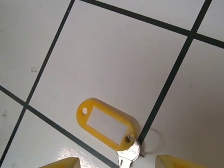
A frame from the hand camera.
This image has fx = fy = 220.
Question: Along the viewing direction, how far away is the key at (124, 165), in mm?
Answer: 143 mm

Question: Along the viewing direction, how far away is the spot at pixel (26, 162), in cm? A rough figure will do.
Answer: 18 cm

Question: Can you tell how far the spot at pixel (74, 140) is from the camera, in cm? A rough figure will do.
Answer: 16 cm

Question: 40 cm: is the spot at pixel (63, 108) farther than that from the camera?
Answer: No

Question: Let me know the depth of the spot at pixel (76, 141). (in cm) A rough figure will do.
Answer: 16 cm

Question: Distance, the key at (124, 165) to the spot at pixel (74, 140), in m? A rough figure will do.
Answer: 0.04 m

